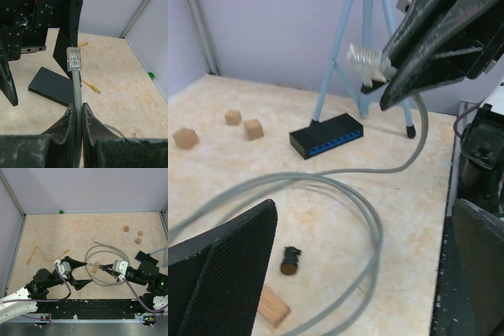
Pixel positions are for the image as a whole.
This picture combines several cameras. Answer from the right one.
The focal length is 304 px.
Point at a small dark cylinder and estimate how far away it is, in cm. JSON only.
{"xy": [290, 259], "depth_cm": 40.6}
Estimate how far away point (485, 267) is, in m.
0.109
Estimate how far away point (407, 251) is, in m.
0.440
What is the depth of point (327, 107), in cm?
74.0
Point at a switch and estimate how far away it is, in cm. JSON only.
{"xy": [327, 136], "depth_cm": 61.3}
